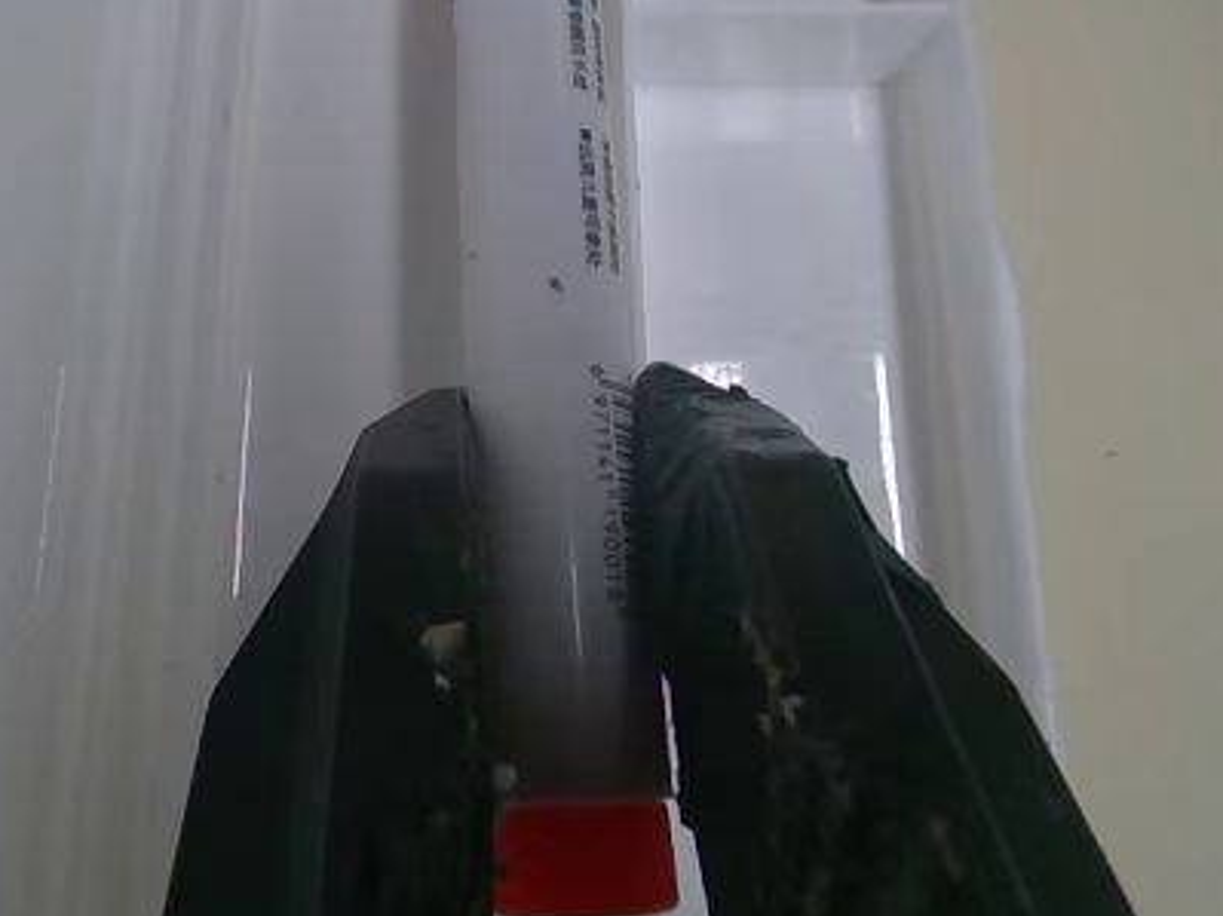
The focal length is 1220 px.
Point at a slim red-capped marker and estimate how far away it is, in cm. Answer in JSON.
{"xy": [541, 151], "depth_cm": 10.3}
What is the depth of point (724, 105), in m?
0.151
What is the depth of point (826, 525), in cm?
7.1
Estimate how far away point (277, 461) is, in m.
0.141
